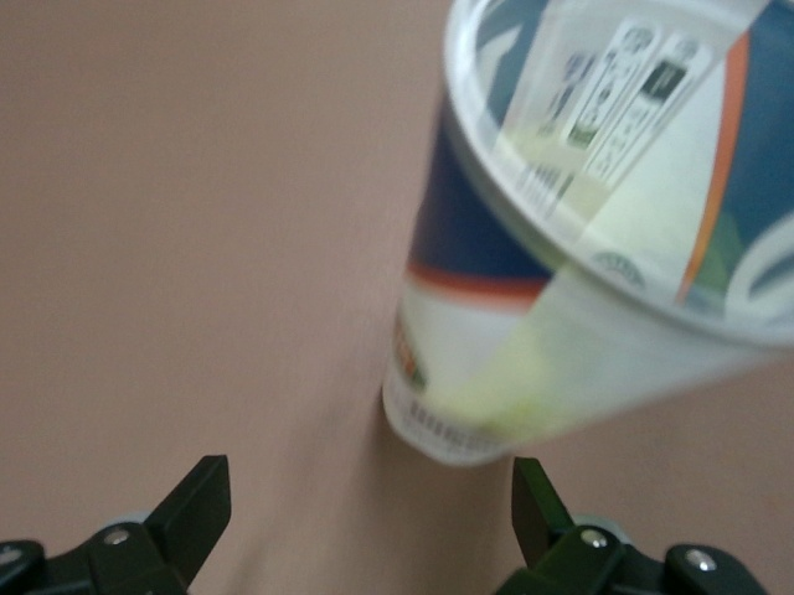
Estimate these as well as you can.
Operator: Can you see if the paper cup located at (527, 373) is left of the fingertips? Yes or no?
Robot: No.
